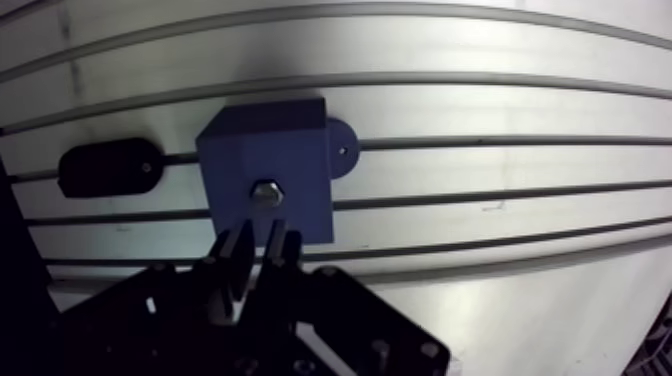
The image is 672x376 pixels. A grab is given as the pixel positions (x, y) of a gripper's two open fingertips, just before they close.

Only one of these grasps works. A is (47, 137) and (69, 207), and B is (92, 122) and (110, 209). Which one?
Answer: B

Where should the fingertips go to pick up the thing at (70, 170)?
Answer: [[100, 123], [115, 208]]

